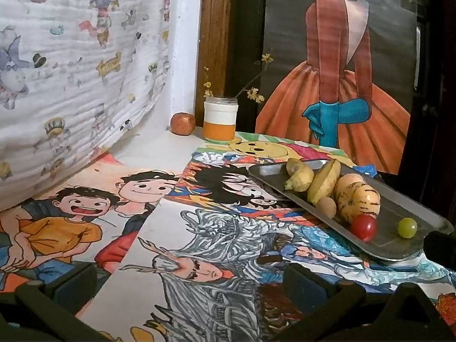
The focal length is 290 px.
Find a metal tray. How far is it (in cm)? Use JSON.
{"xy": [387, 245], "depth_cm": 26.9}
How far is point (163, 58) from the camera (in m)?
0.580
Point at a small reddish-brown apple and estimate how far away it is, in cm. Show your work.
Pixel: (181, 123)
Edge pixels: (170, 124), (195, 124)
Size in pixels = 195 - 170 = 25 px
Actual size: about 6.5 cm
Depth = focal length * actual size / size in pixels = 290 * 6.5 / 25 = 75.4 cm
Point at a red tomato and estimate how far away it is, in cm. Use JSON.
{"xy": [364, 224], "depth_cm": 27.2}
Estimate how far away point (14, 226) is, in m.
0.241
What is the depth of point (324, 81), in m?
0.869
